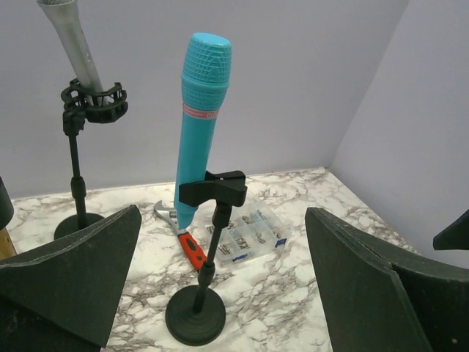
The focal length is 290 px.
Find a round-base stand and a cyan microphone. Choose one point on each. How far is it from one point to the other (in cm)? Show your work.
Round-base stand: pixel (194, 329), depth ≈ 48.9 cm
Cyan microphone: pixel (207, 61), depth ≈ 24.7 cm
Gap in the image plane ≈ 36.2 cm
Depth gap = 48.9 − 24.7 = 24.2 cm
Straight-line distance = √(gap in the image plane² + depth gap²) = √(36.2² + 24.2²) = 43.5 cm
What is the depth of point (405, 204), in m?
0.877
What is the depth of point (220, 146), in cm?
83.0
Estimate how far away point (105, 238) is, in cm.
10.9
